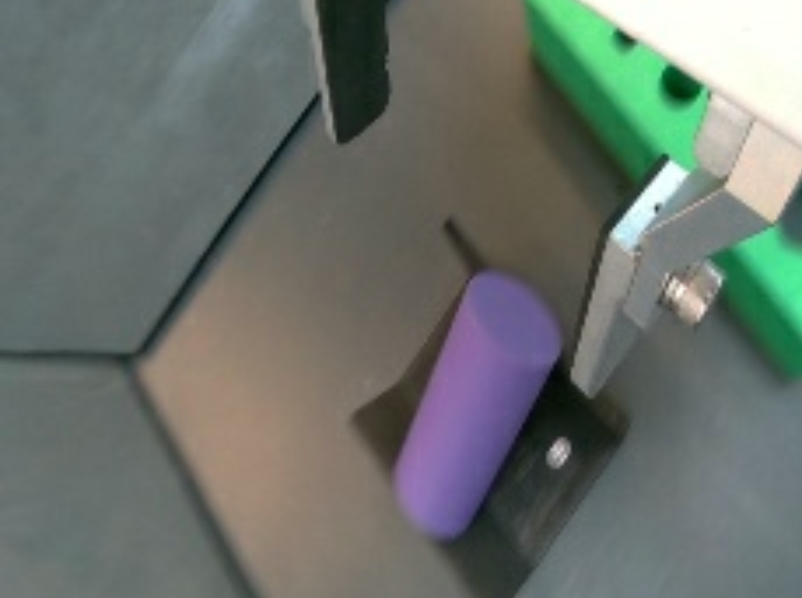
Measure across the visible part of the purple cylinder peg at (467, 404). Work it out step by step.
Actual size ≈ 4.5 cm
Opposite edges: (430, 386), (518, 430)
Apparent size = sqrt((518 - 430)^2 + (430 - 386)^2) = 98 px
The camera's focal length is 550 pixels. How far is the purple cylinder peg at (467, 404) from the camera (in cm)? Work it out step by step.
Distance = focal length * actual size / apparent size = 550 * 4.5 / 98 = 25.3 cm
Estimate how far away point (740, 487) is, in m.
0.29
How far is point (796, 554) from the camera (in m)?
0.28
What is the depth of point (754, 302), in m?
0.28
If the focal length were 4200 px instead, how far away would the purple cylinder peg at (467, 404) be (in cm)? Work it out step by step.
Distance = focal length * actual size / apparent size = 4200 * 4.5 / 98 = 192.9 cm
